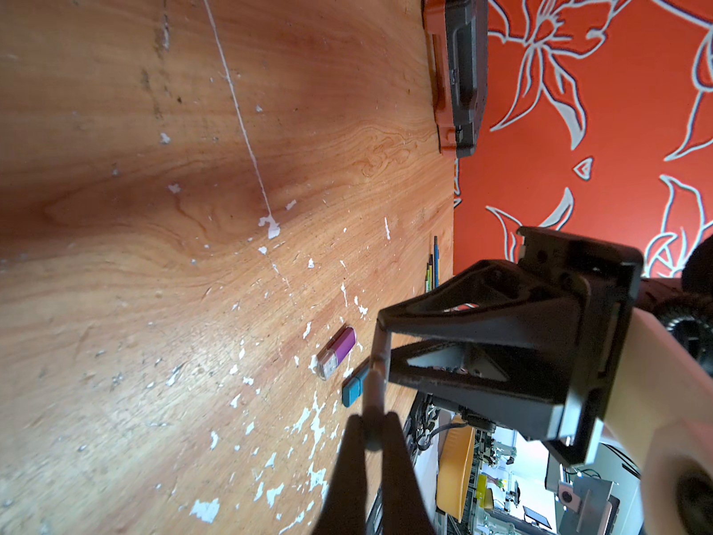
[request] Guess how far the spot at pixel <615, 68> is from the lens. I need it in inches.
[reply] 19.5
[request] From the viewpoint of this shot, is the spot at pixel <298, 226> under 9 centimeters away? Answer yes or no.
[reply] no
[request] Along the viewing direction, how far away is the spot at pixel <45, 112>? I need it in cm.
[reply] 9.2
